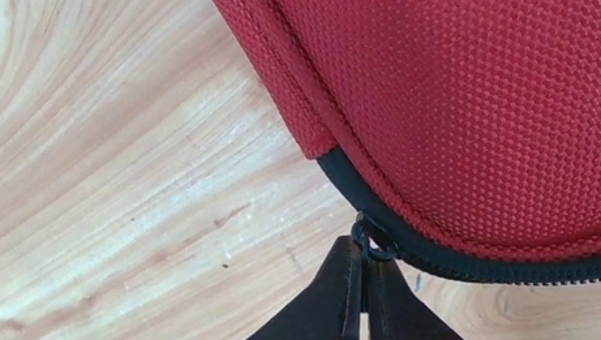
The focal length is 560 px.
Which of point (545, 201) and point (54, 153) is the camera farther from? Format: JSON
=> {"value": "point (54, 153)"}
Based on this photo, what's the distance between point (545, 201) and point (54, 153) (m)? Format: JSON
=> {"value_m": 0.224}
Now determine: point (303, 111) or point (196, 205), which is farther from the camera? Format: JSON
=> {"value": "point (196, 205)"}
